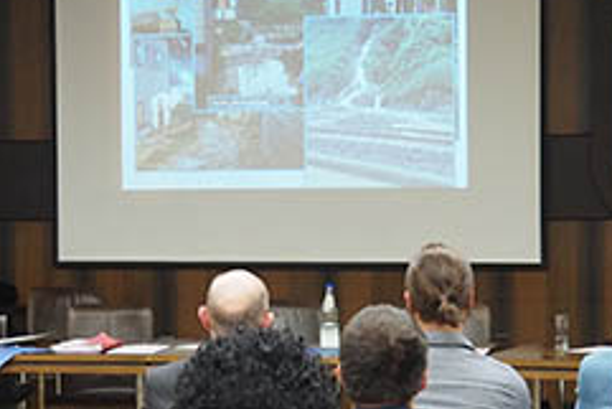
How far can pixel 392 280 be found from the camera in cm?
993

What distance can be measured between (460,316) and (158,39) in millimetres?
5544

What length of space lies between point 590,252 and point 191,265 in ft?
7.51

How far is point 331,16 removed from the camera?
9.85 meters

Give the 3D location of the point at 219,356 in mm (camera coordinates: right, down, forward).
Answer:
(-131, 230, 2632)

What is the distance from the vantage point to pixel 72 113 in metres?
10.2

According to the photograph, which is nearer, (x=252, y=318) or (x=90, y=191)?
(x=252, y=318)

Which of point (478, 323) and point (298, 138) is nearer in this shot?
point (478, 323)

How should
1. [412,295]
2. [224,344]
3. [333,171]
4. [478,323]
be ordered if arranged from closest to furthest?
[224,344] < [412,295] < [478,323] < [333,171]

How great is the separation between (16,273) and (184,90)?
1569 millimetres

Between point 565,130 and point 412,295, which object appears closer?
point 412,295

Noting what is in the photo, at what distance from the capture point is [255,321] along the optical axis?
16.6 ft

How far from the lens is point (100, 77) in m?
10.2

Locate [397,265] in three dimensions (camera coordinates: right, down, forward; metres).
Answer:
(0.51, 0.34, 9.85)

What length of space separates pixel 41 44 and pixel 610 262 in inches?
140

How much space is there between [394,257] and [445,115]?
846 millimetres

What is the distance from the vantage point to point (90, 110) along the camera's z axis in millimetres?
10202

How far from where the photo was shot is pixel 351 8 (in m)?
9.82

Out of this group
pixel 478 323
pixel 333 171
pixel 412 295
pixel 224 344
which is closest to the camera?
pixel 224 344

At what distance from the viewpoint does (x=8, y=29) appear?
10469 mm

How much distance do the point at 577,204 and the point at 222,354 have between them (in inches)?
288

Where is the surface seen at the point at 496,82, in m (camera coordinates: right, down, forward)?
(1.05, -0.67, 9.70)

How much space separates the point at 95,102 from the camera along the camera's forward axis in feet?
33.4
